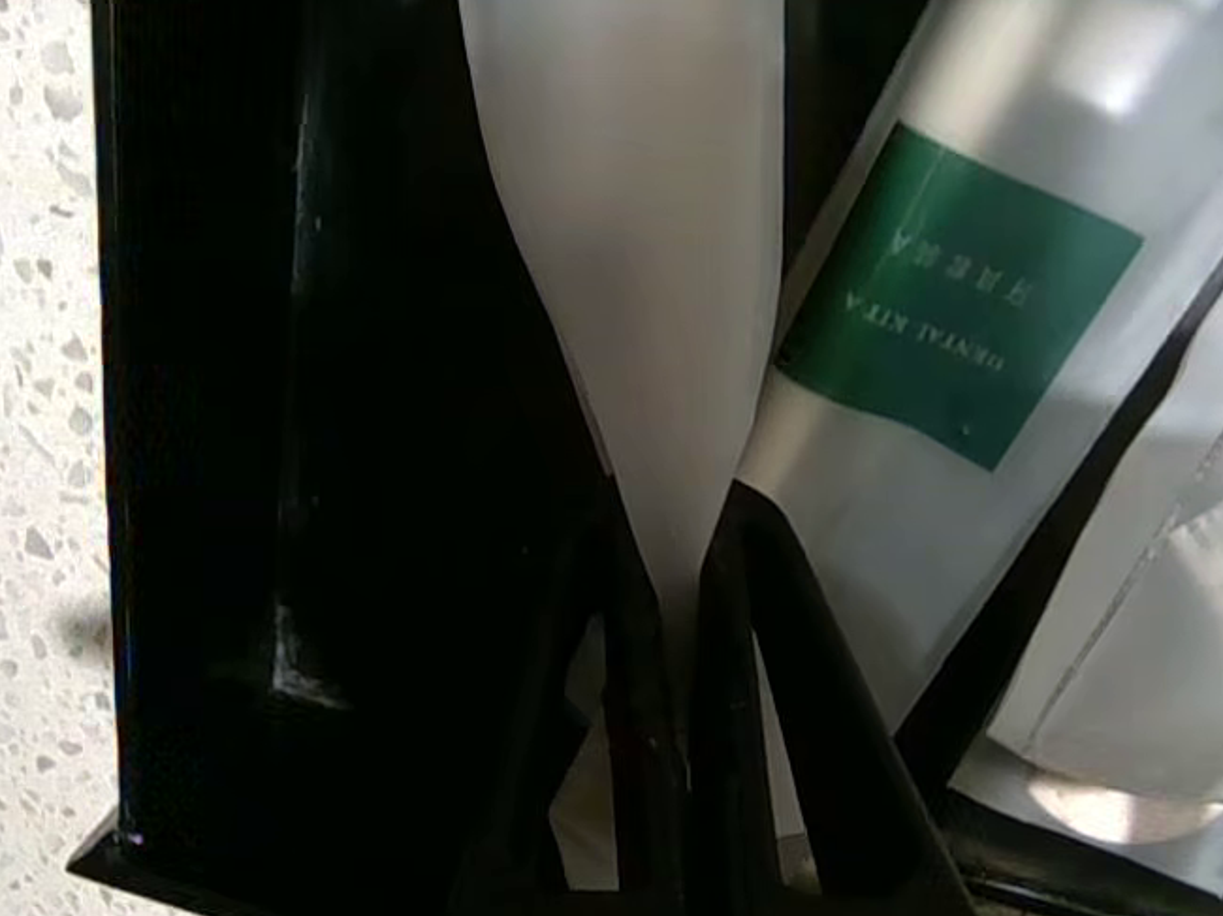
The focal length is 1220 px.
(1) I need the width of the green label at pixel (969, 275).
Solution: 2.7 cm
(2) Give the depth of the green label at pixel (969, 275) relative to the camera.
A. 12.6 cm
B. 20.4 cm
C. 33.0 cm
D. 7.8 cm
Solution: A
